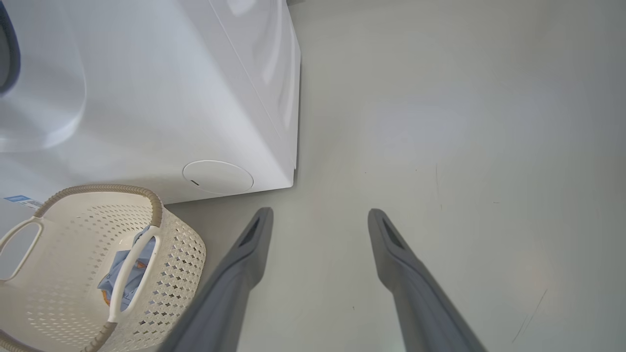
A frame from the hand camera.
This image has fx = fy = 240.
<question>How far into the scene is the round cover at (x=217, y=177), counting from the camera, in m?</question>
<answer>0.382</answer>
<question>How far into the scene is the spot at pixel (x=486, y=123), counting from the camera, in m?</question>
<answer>0.404</answer>
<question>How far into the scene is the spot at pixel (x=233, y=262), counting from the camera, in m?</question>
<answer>0.069</answer>
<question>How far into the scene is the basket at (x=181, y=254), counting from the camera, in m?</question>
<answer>0.333</answer>
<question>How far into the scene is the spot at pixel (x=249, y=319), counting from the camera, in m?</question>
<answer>0.342</answer>
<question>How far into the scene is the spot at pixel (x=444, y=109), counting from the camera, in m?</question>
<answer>0.439</answer>
